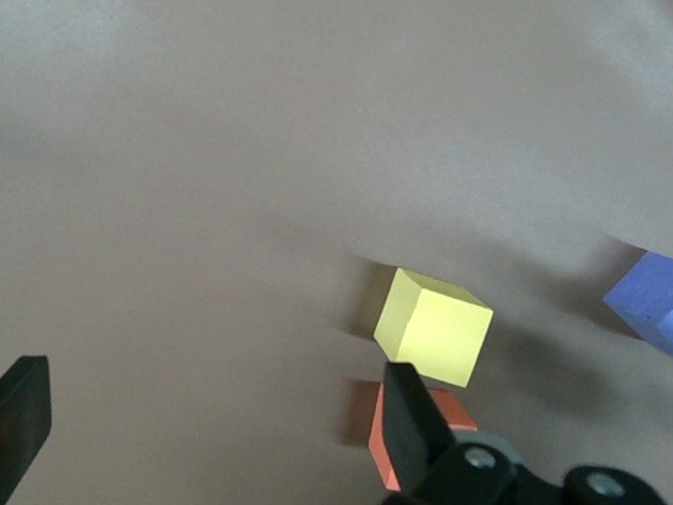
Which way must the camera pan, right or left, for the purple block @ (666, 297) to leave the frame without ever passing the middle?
left

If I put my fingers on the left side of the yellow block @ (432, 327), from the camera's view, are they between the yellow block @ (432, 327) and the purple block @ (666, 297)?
no

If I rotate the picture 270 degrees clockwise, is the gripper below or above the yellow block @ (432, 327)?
below

